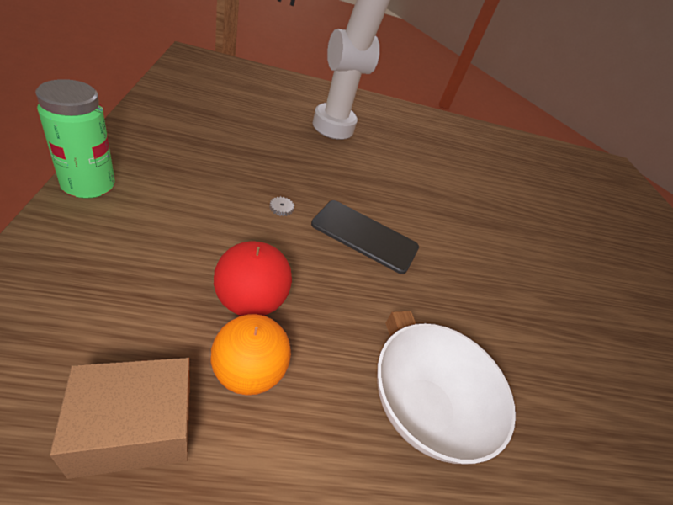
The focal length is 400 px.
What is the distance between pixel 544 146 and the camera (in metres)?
1.006

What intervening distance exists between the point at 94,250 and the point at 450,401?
1.422 ft

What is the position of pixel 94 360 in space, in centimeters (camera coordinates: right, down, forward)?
(-22.6, 10.1, 37.3)

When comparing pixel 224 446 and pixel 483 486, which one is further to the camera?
pixel 483 486

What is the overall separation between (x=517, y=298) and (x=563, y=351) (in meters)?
0.090

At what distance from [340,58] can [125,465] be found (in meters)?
0.627

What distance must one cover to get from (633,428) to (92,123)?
2.349ft

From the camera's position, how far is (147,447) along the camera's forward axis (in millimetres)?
294

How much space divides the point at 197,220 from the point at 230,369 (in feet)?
0.825

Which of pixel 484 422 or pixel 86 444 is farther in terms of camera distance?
pixel 484 422

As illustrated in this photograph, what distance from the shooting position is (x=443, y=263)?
59.3 centimetres

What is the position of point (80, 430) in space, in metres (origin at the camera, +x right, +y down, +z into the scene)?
(-0.181, 0.126, 0.282)

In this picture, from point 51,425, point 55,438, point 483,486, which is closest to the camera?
point 55,438

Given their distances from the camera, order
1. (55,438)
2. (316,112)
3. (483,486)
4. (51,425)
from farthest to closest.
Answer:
(316,112)
(483,486)
(51,425)
(55,438)

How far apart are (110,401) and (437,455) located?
0.872 feet

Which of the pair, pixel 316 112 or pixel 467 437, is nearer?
pixel 467 437

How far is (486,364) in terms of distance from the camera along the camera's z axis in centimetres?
42.9

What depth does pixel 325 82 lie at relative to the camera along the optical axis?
0.943m

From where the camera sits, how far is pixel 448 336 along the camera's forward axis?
443mm

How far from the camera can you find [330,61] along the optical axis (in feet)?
2.299

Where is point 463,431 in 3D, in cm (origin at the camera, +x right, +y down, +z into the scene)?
(12.9, 18.2, 40.6)

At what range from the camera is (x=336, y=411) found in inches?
15.58

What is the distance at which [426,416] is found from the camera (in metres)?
0.412
